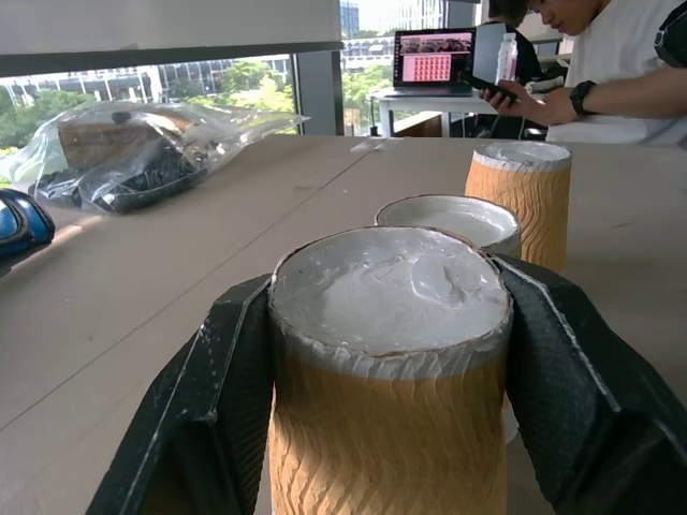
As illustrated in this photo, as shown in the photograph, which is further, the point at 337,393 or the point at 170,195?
the point at 170,195

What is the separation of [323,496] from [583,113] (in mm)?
1101

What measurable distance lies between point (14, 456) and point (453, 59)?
1.570 m

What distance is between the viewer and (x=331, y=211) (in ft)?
1.293

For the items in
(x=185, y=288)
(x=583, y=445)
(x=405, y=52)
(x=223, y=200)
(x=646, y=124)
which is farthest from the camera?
(x=405, y=52)

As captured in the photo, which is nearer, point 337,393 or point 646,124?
point 337,393

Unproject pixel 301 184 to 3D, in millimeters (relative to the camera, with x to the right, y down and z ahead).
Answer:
(-48, -86, 475)

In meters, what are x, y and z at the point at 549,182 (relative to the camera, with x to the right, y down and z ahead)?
(0.099, -0.038, 0.204)

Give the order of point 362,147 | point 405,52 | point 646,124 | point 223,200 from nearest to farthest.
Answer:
point 223,200 → point 362,147 → point 646,124 → point 405,52

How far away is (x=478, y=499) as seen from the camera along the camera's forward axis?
0.081 metres

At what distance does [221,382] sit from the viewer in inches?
2.46

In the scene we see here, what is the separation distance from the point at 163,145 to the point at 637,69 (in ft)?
3.236

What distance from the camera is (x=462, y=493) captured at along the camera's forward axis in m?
0.079

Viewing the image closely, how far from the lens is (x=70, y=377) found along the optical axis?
0.689ft

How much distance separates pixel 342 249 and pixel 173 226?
32.6 cm

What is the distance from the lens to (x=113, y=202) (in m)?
0.403

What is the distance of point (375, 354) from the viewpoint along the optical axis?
0.230 ft

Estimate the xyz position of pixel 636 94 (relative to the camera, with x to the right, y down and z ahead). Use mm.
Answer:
(614, -350, 879)

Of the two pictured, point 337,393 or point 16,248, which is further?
point 16,248

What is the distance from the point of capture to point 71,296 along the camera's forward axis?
28.2cm

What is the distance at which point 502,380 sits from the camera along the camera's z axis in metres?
0.082

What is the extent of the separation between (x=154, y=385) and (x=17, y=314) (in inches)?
10.62

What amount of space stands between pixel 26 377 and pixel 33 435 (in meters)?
0.047
